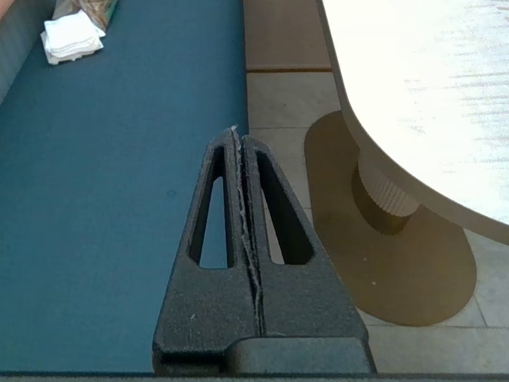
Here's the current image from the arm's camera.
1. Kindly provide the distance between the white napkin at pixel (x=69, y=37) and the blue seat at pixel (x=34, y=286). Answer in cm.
59.4 centimeters
